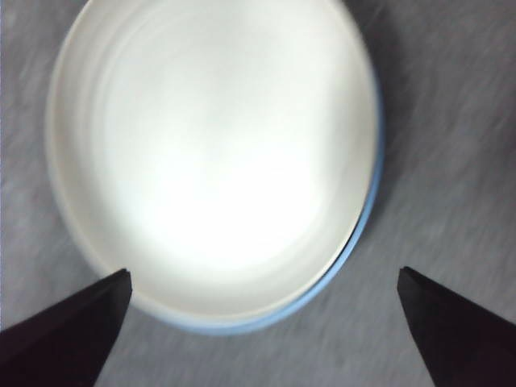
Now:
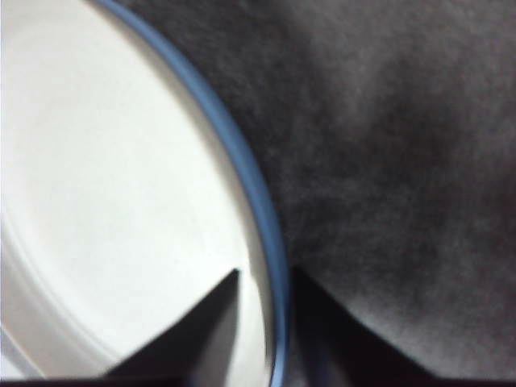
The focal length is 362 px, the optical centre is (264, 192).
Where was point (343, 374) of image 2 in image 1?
on the gripper
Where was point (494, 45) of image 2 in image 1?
out of view
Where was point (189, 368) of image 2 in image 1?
on the gripper
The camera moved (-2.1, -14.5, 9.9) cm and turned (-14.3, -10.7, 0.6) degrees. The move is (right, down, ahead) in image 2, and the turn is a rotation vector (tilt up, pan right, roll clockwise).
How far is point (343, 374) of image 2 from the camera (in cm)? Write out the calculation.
Same point in image 1: it moves with the camera, so can't triangulate
Depth ~ 6.8 cm
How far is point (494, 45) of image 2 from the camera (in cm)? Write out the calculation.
Same point in image 1: out of view, so can't triangulate
Depth ~ 8.1 cm
